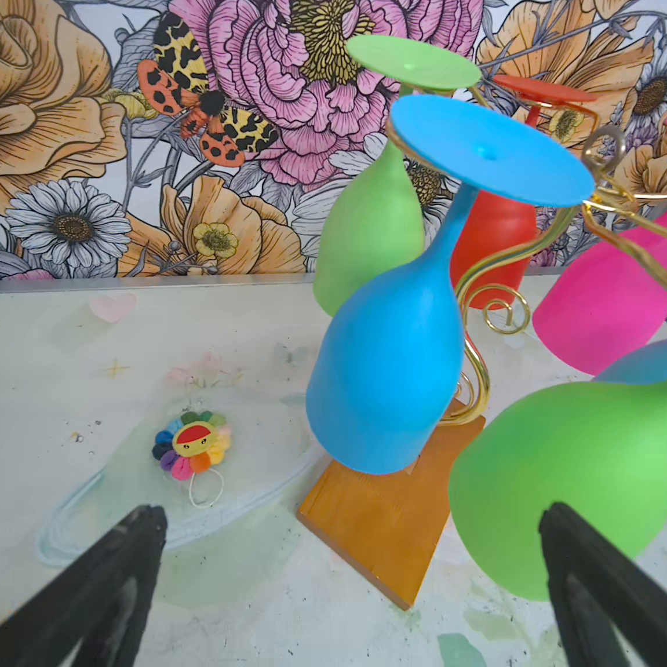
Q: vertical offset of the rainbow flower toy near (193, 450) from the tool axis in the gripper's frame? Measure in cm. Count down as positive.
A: 19.2
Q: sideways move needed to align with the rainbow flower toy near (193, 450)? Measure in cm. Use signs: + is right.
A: -14.7
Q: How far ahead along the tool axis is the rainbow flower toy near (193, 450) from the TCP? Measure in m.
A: 0.215
